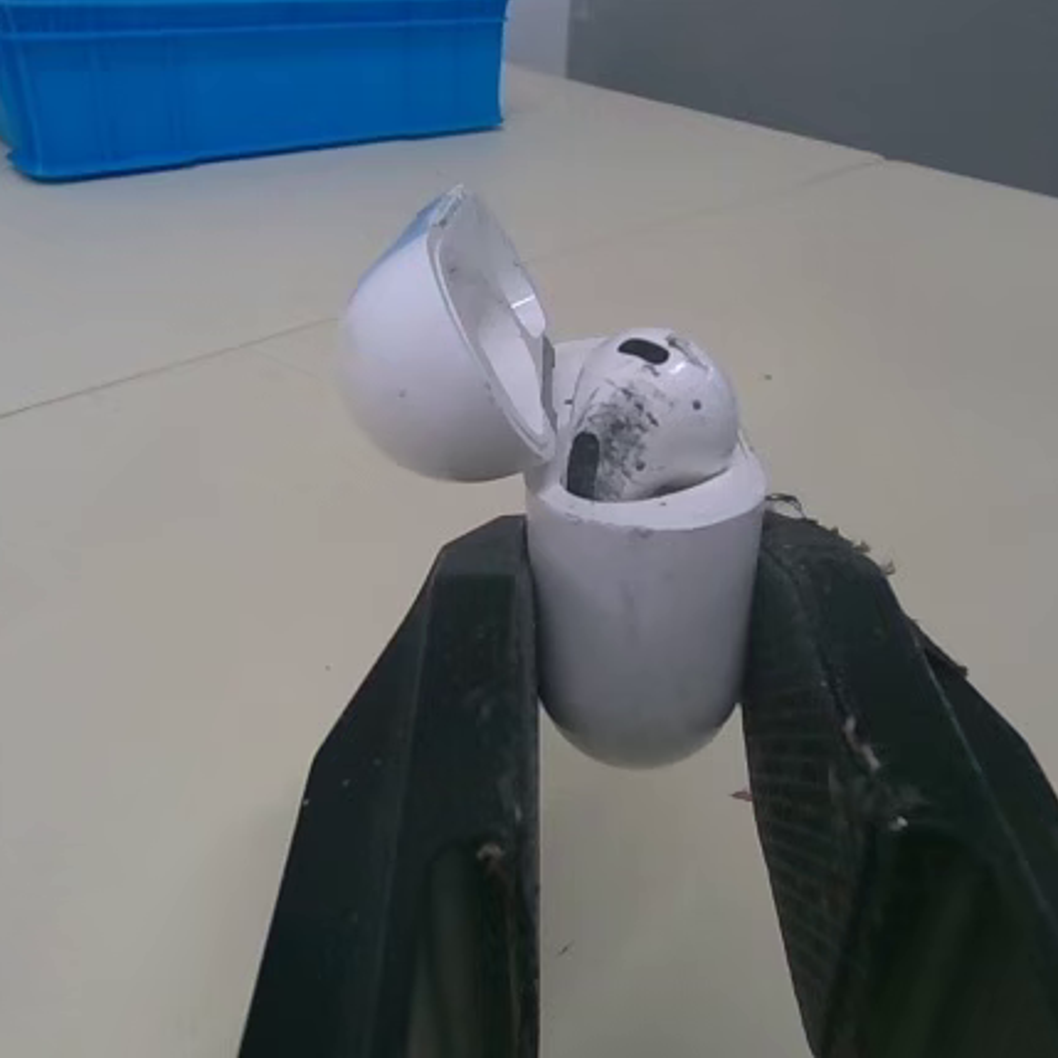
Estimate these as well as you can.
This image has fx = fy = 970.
Q: Let's figure out how wide the lid at <447, 356> is.
A: 1.7 centimetres
Q: Does a 3 centimetres opening suffice to grasp the earbud at <657, 418> across its width?
A) Yes
B) No
A: A)
